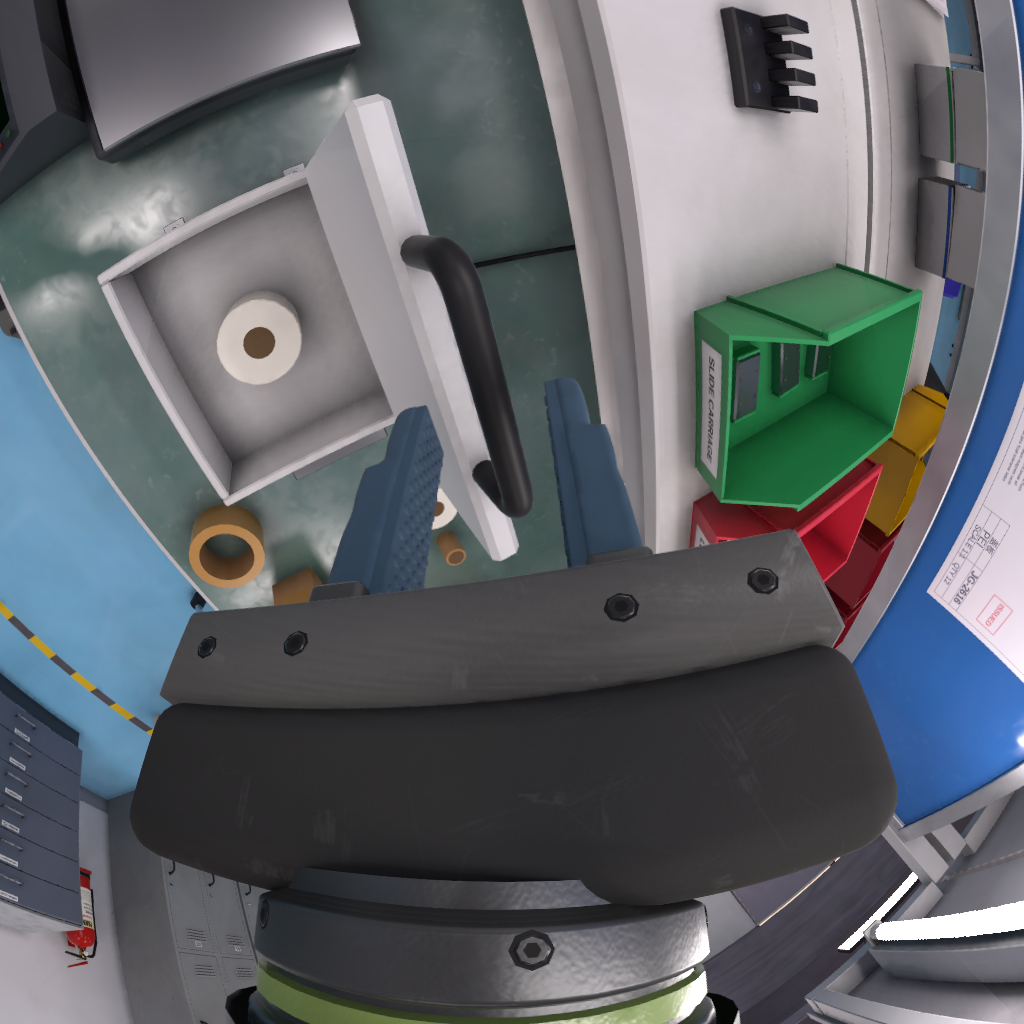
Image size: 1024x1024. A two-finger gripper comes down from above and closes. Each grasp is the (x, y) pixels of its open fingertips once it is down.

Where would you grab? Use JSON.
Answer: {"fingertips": [[434, 553], [463, 536]]}

